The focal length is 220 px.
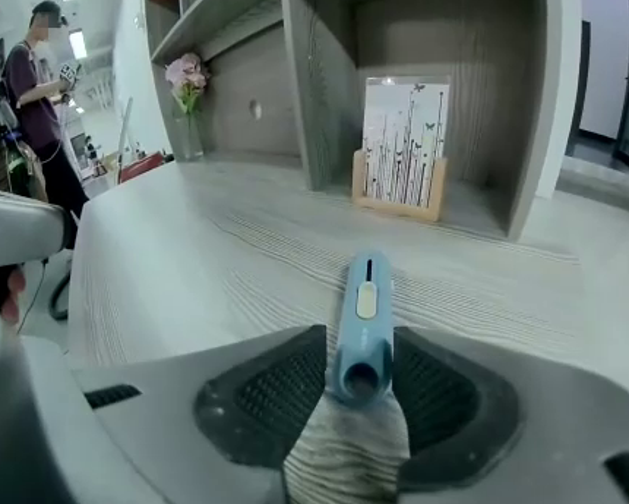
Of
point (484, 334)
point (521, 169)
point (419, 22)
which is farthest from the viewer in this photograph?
point (419, 22)

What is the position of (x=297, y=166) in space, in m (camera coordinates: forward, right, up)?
(0.406, -0.036, 0.163)

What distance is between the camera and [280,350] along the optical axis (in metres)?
0.086

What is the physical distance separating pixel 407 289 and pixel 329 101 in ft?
0.865

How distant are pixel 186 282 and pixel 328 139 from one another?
9.71 inches

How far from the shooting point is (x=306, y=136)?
25.8 centimetres

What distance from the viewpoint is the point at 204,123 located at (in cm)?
61.3

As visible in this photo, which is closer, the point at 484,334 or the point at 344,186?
the point at 484,334

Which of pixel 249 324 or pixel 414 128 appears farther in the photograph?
pixel 414 128

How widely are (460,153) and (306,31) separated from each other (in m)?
0.260

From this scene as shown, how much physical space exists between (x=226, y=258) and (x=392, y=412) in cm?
18.4

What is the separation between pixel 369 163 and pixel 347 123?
12.5cm

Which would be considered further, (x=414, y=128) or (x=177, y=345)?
(x=414, y=128)

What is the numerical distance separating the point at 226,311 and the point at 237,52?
1.923ft

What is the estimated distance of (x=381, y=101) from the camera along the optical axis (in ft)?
0.626

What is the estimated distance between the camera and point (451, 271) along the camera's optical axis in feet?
0.492

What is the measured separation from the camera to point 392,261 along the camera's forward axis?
0.172 metres

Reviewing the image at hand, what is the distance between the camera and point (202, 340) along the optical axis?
145 mm

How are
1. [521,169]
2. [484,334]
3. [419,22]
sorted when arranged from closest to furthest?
[484,334], [521,169], [419,22]

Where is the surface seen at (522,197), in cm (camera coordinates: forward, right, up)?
(13.4, 17.7, 4.2)

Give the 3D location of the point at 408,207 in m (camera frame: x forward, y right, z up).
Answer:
(0.215, 0.099, 0.046)

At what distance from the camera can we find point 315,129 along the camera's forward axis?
0.262 meters

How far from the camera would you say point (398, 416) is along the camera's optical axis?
90mm
